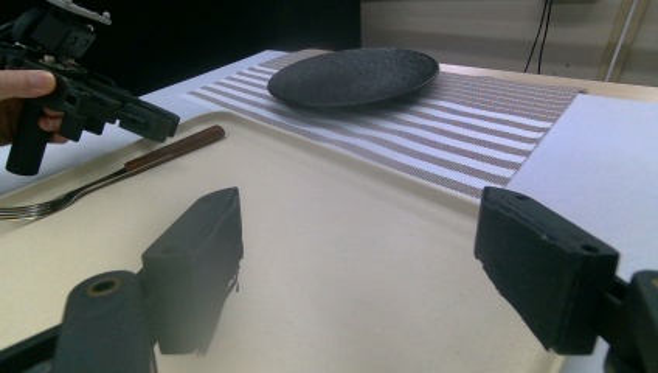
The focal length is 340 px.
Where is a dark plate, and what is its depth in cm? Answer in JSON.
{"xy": [353, 76], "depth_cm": 44.5}
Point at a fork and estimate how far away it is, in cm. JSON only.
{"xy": [34, 212], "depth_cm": 27.5}
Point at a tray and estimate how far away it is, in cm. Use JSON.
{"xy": [368, 297], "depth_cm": 17.5}
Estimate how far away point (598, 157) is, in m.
0.249
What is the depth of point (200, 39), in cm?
85.4
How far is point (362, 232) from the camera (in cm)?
21.3
